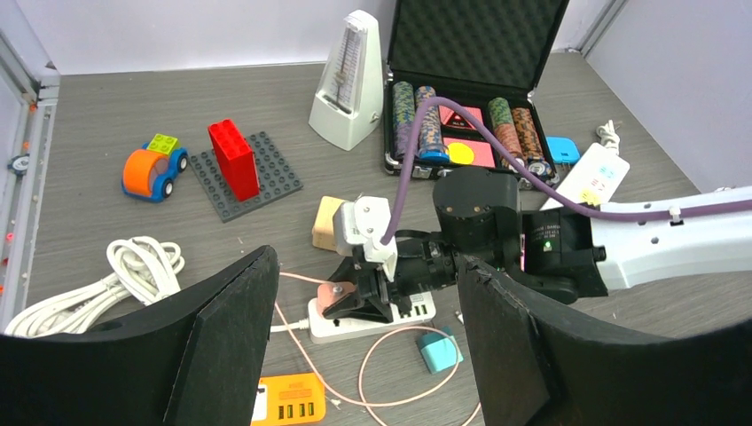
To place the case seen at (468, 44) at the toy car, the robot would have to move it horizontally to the left in the image.
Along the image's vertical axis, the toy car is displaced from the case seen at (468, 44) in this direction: down.
